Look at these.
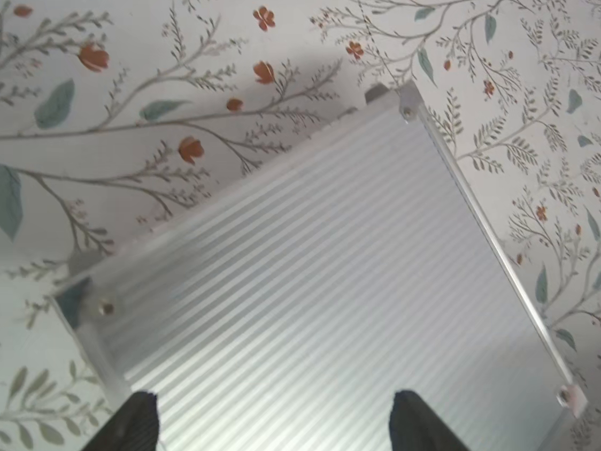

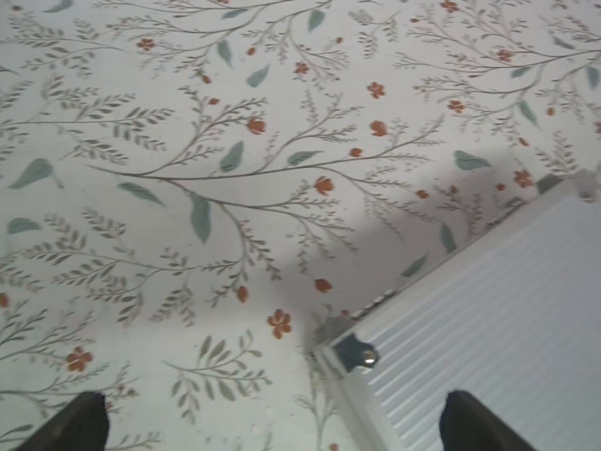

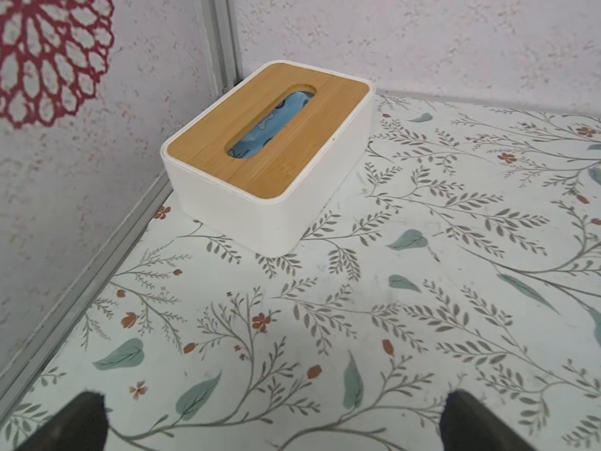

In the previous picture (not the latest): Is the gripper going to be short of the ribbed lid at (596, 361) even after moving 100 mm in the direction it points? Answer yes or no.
no
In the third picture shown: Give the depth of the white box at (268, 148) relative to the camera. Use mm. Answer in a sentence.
In camera coordinates, the white box at (268, 148) has a depth of 279 mm.
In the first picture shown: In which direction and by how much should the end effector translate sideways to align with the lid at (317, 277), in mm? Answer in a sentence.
Compared with the fingertips, the lid at (317, 277) sits off to the side by 15 mm to the right.
